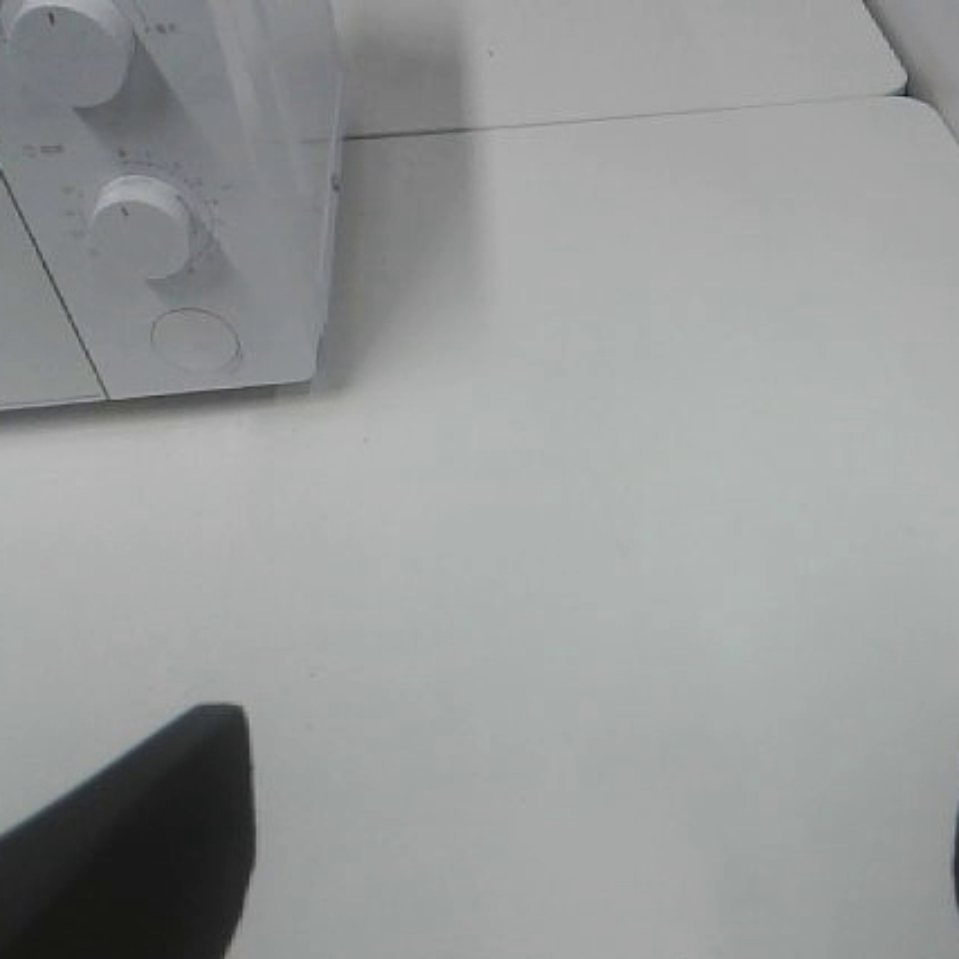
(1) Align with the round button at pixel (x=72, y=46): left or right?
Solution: It's left for the round button at pixel (x=72, y=46).
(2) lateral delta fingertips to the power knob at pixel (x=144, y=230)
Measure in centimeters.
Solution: Approximately 17.1 cm left.
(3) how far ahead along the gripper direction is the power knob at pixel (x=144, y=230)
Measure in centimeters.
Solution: 33.8 cm in the pointing direction.
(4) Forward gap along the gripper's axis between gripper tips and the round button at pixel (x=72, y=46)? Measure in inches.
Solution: Around 12.1 in to go.
